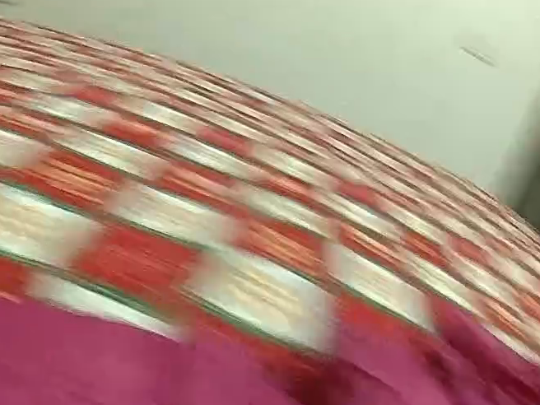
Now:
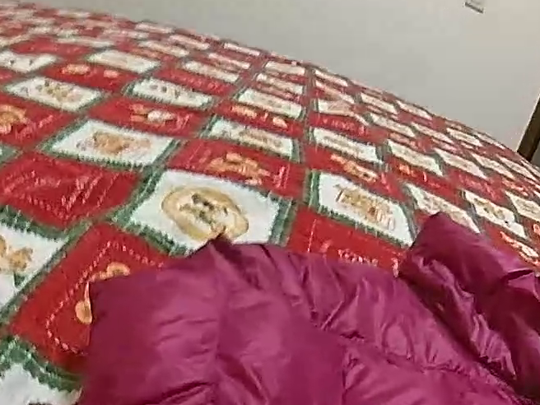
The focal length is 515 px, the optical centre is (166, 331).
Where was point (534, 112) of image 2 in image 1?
[531, 157]
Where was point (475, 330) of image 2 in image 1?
out of view
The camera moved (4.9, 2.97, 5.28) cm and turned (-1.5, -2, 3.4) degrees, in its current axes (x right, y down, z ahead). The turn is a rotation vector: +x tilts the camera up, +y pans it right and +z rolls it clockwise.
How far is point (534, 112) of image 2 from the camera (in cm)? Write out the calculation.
In image 1: (531, 157)
Lens distortion: too large to triangulate
Estimated depth ≈ 154.0 cm
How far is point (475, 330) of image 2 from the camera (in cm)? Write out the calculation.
In image 1: out of view, so can't triangulate
Estimated depth ≈ 20.4 cm
